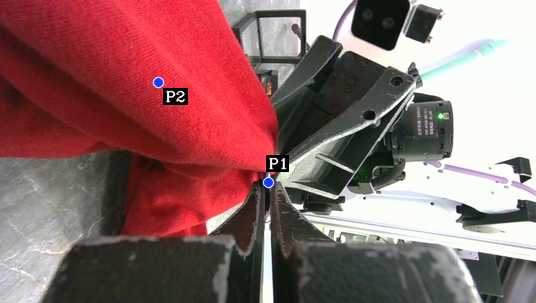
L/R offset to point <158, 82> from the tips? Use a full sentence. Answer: The sideways correction needed to align the end effector with point <158, 82> is 32 millimetres to the left.
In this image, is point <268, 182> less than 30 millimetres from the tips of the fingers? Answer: Yes.
